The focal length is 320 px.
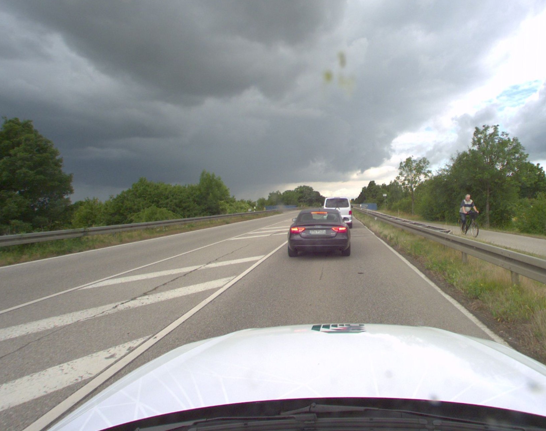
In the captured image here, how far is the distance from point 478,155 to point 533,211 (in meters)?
4.00

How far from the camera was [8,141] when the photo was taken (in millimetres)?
23452

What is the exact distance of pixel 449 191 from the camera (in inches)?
832

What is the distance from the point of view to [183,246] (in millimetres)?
13175

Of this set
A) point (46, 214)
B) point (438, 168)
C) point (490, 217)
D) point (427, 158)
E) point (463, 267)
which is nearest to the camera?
point (463, 267)

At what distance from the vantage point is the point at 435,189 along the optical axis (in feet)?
73.0

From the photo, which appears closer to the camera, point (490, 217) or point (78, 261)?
point (78, 261)

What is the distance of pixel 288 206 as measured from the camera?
71915mm

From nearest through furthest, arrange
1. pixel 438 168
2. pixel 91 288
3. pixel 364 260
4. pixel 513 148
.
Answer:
pixel 91 288 < pixel 364 260 < pixel 513 148 < pixel 438 168

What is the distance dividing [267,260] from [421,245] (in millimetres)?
4553

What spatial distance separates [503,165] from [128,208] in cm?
2978

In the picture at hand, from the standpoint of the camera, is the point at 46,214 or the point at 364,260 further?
the point at 46,214

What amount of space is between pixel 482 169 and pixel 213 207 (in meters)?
25.6

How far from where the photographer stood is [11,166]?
22.9 metres

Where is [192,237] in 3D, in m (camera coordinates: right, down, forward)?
(-3.70, 1.04, 16.80)

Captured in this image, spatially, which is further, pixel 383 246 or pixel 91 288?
pixel 383 246

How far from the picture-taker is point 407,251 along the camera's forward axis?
28.8 ft

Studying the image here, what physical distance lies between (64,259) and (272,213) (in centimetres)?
3884

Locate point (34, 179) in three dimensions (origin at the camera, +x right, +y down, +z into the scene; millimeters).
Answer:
(-14390, -2299, 23151)

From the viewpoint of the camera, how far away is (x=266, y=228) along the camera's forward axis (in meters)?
21.2

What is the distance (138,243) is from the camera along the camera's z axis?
14982 mm

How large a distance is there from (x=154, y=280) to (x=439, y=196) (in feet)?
71.0

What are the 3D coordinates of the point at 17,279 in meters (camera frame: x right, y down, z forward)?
(-5.38, 1.34, 8.25)
